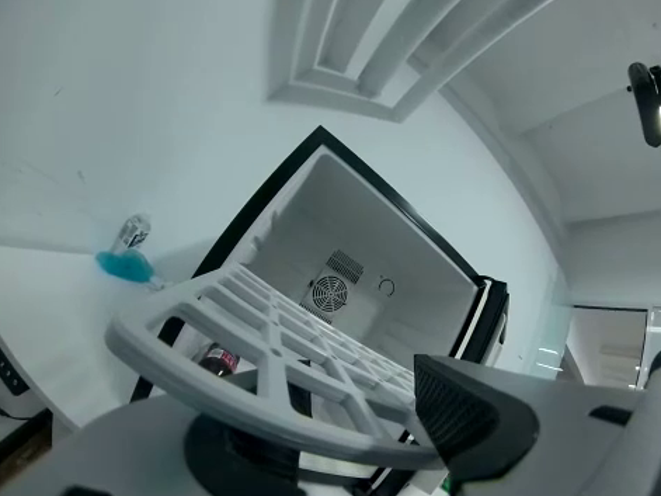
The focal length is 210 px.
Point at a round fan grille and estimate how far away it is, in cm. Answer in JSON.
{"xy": [327, 292], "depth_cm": 46.5}
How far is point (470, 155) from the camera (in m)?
1.223
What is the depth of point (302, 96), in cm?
80.4
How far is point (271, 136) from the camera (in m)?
0.735
